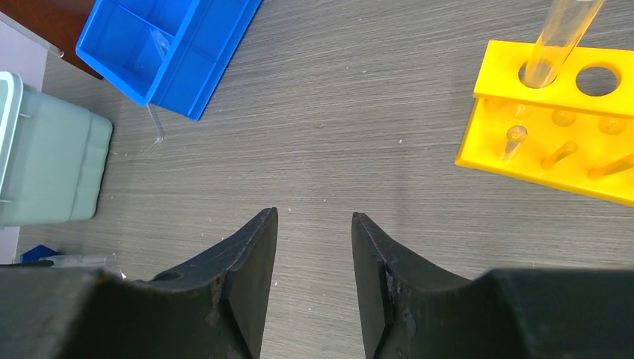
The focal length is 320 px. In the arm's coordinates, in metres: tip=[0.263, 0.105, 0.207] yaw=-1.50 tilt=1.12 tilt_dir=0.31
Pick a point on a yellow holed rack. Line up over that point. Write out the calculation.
Yellow holed rack: pixel (595, 127)
Where the gripper would land: (401, 229)
Offset right in the picture ≈ 0.160 m
Offset up in the picture ≈ 0.078 m
Picture right, in the arm's axes = (cos(yaw), sin(yaw)) = (cos(-1.50), sin(-1.50)) = (0.071, -0.997)
Picture up, in the arm's axes = (-sin(yaw), cos(yaw)) = (0.997, 0.071)
Move = offset right × picture right + offset up × picture up = 0.160 × (0.071, -0.997) + 0.078 × (0.997, 0.071) = (0.089, -0.154) m
Goal = tip + move = (0.263, 0.105) + (0.089, -0.154) = (0.352, -0.049) m
Distance to move = √(0.089² + (-0.154)²) = 0.178 m
Lined up before moving (within 0.02 m)? 0.178 ≥ 0.02, so no
